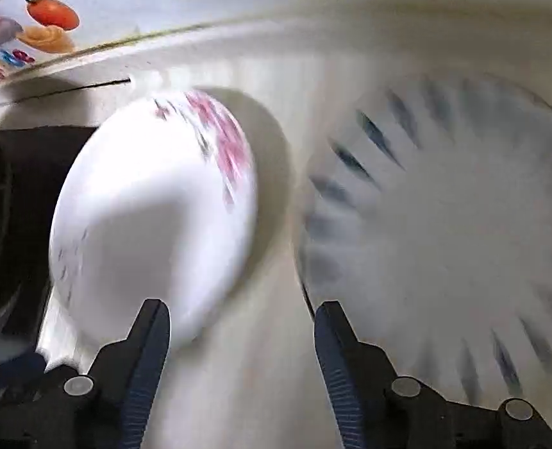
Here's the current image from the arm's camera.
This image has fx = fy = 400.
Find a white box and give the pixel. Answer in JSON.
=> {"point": null}
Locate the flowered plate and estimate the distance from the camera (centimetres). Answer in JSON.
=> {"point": [153, 222], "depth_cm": 28.3}
